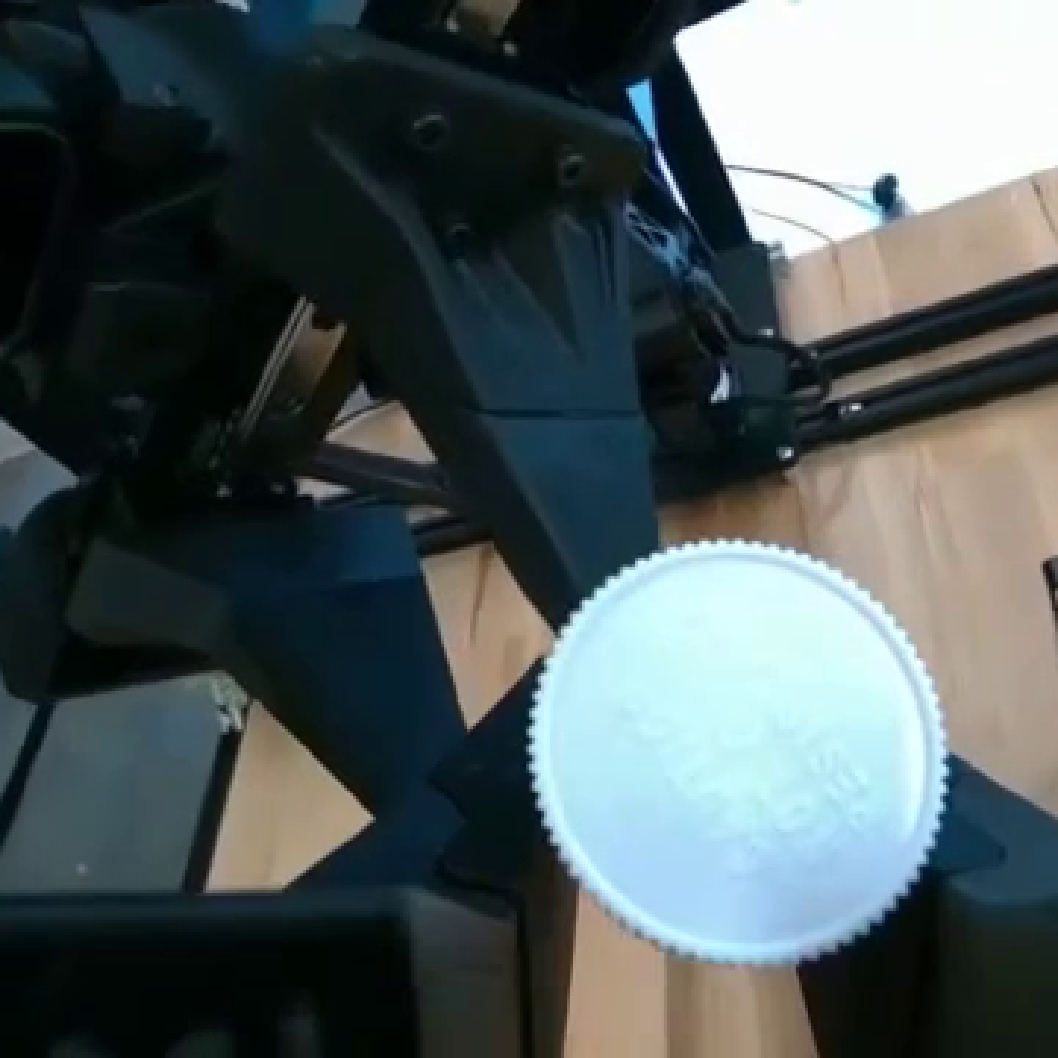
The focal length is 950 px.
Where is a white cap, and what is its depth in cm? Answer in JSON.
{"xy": [736, 721], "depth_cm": 6.4}
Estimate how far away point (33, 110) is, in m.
0.118
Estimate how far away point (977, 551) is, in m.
0.512
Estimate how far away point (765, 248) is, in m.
0.687
